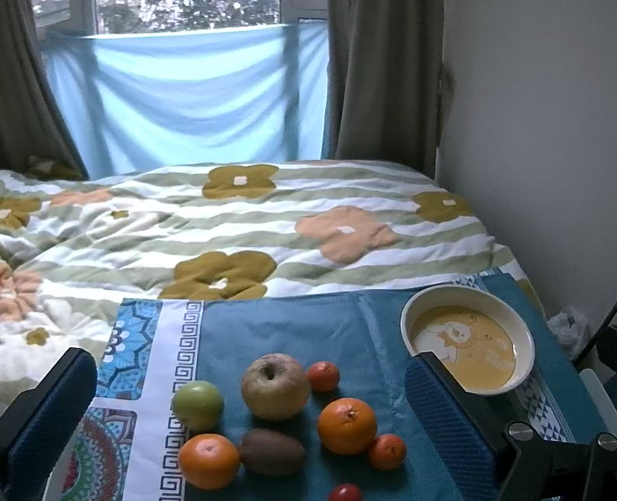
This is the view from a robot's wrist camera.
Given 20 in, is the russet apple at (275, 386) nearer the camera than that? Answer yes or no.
yes
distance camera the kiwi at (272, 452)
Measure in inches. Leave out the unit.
12.0
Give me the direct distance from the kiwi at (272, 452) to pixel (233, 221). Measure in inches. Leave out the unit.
33.5
